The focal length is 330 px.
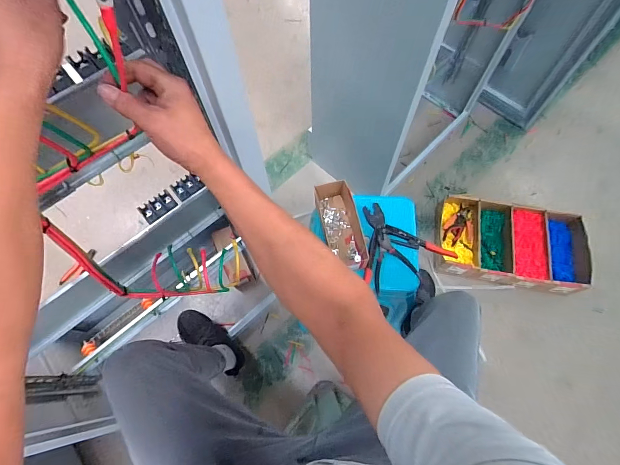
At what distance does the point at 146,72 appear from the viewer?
1.136 feet

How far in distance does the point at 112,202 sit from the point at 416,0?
50.56 inches

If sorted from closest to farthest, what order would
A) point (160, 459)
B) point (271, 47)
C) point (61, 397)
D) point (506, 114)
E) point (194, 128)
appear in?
point (194, 128) < point (160, 459) < point (61, 397) < point (506, 114) < point (271, 47)

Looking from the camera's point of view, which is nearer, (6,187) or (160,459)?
(6,187)

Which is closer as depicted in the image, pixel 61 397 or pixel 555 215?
pixel 61 397

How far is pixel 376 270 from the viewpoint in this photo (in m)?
0.822

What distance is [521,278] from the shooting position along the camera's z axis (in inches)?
44.35

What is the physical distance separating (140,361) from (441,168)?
4.296 feet

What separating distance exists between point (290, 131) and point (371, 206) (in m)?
0.836

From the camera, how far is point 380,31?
0.803 meters

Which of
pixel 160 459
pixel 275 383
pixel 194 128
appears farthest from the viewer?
pixel 275 383

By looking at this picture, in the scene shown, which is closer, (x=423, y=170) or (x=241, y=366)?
(x=241, y=366)

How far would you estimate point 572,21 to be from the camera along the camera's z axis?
45.35 inches

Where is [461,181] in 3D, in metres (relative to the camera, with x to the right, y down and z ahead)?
(0.638, -0.214, 1.379)

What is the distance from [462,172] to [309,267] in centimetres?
128.8

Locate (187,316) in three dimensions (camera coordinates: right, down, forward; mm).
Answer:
(-409, 281, 1093)

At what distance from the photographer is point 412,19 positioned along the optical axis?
0.708 m

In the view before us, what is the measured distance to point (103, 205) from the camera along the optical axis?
1.339 metres

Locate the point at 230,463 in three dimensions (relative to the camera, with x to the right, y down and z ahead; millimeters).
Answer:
(-134, 391, 553)

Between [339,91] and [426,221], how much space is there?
2.051 feet

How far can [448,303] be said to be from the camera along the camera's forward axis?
0.678m

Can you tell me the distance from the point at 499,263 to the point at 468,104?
718 millimetres

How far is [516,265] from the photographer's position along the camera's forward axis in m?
1.170
